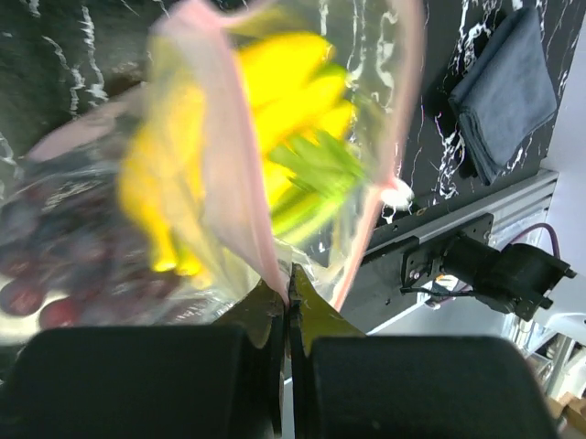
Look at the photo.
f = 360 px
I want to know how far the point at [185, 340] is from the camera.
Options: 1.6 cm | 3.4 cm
3.4 cm
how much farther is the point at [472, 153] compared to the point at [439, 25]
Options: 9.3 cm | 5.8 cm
9.3 cm
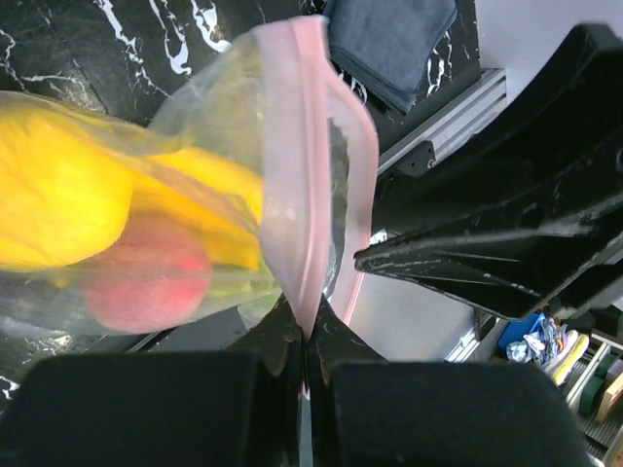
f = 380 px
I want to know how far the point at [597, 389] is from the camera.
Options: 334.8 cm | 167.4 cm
334.8 cm
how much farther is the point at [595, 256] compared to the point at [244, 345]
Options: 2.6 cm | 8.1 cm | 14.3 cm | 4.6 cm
4.6 cm
